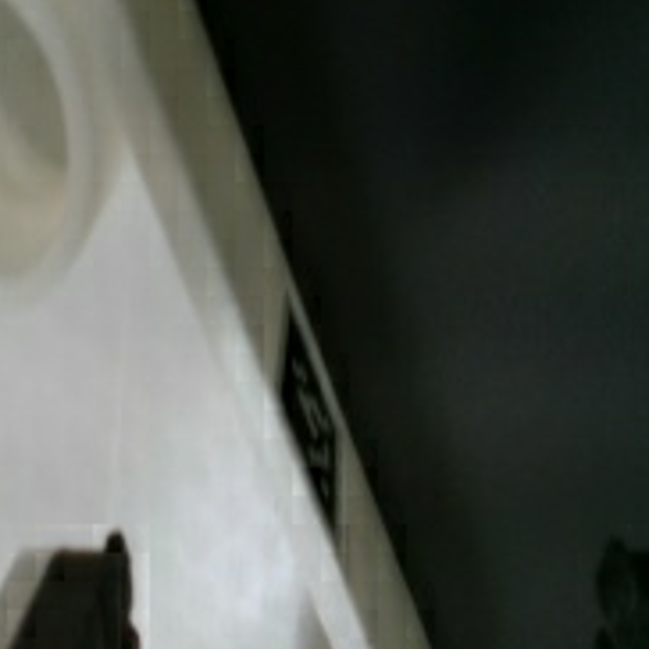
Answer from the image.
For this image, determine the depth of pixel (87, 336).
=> Roughly 129 millimeters from the viewpoint.
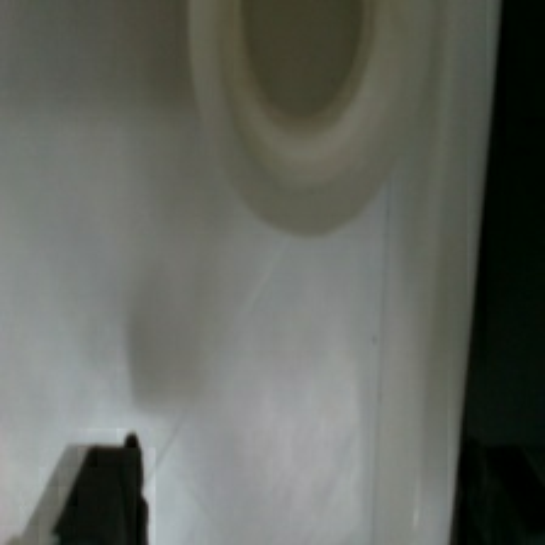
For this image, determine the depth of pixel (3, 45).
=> Roughly 79 millimeters from the viewpoint.
